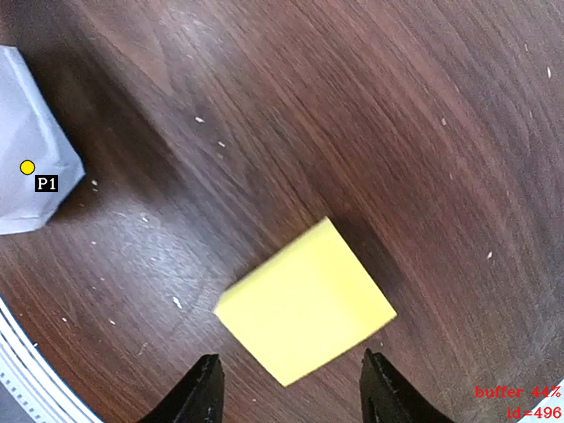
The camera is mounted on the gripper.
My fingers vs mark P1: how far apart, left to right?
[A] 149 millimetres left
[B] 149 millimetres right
[A]
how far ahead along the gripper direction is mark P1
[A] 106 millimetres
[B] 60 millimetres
[B]
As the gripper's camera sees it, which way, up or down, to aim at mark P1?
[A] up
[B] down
[A]
